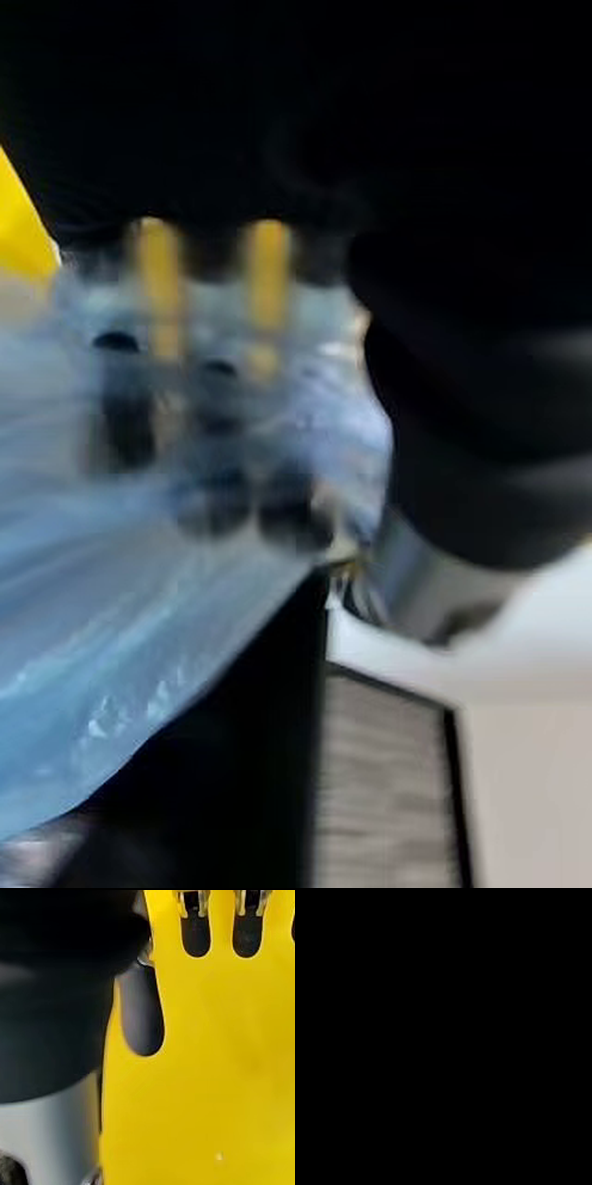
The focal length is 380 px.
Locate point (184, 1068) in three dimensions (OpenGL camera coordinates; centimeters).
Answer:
(2.2, -1.8, -21.5)

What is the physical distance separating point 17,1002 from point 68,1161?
1.55 inches

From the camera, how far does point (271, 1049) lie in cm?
23.4

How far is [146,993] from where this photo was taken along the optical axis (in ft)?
0.480

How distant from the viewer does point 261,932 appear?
0.160m

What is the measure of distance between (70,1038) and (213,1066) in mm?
167

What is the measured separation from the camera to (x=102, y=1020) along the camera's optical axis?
0.070m

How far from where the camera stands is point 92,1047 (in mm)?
70

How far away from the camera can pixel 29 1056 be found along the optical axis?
0.064 metres

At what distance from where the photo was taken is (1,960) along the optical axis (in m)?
0.052

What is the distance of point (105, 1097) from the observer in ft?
0.661

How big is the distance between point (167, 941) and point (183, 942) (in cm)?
1.2

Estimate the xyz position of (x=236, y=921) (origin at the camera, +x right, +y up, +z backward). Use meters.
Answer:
(0.038, 0.049, -0.153)

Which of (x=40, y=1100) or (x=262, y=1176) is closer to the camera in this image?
(x=40, y=1100)

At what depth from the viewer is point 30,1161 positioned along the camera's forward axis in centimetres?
7.8

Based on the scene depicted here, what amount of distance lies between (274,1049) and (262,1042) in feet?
0.038

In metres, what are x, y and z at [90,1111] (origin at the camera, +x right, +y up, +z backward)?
(-0.012, -0.015, -0.080)

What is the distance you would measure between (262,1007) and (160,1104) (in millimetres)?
83

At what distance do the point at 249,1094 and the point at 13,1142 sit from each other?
0.627ft

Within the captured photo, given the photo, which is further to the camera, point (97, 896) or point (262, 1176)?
point (262, 1176)
